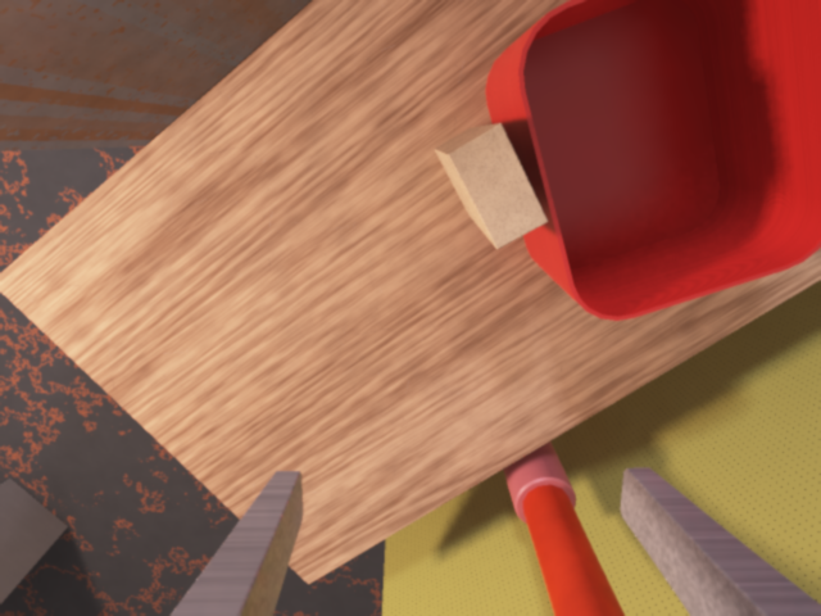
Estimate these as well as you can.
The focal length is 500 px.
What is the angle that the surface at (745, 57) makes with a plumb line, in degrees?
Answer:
0 degrees
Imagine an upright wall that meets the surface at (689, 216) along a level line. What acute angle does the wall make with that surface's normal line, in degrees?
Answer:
0 degrees
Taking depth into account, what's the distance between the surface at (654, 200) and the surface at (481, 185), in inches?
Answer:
12.2 inches
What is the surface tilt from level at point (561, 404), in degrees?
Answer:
0 degrees
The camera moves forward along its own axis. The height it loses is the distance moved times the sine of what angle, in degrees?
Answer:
71 degrees
